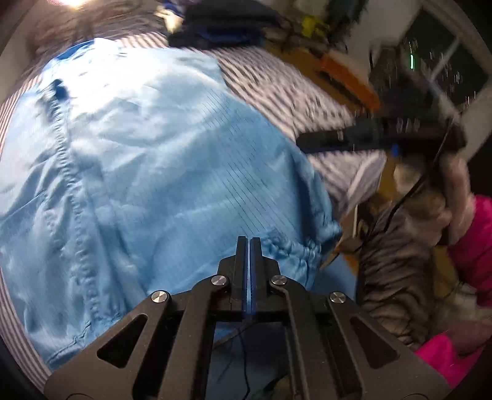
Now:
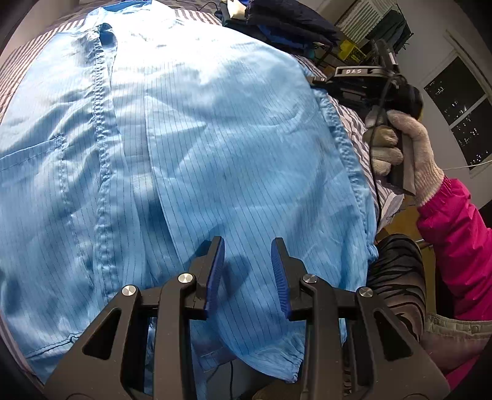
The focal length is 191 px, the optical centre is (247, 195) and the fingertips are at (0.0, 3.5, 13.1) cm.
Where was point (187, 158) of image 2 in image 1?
[134, 184]
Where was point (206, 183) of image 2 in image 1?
[151, 202]
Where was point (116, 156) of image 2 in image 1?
[81, 198]
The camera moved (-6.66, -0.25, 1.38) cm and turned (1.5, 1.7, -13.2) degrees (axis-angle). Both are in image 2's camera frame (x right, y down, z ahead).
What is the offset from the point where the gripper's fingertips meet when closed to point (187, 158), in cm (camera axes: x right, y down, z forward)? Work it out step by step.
Same point in image 1: (134, 184)
Lens distortion: too large to triangulate
Depth by eye ≈ 14.4 cm
Right of the camera ≈ -4.7 cm
Down from the camera ≈ -2.9 cm
From the fingertips = (right, down, depth) − fingertips = (-4.7, -2.9, 14.4) − (0.0, 3.5, 13.1) = (-4.7, -6.4, 1.3) cm
Is that point where the fingertips would close? no
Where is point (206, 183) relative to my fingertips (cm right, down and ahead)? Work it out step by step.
Same point in image 1: (151, 202)
Lens distortion: too large to triangulate
Depth by eye ≈ 14.3 cm
Right of the camera = (x − centre x) × depth ÷ focal length = (206 − 247) × 14.3 ÷ 191 = -3.1 cm
Down from the camera = (y − centre y) × depth ÷ focal length = (183 − 195) × 14.3 ÷ 191 = -0.9 cm
From the fingertips = (right, down, depth) − fingertips = (-3.1, -0.9, 14.3) − (0.0, 3.5, 13.1) = (-3.1, -4.4, 1.2) cm
Is that point where the fingertips would close? no
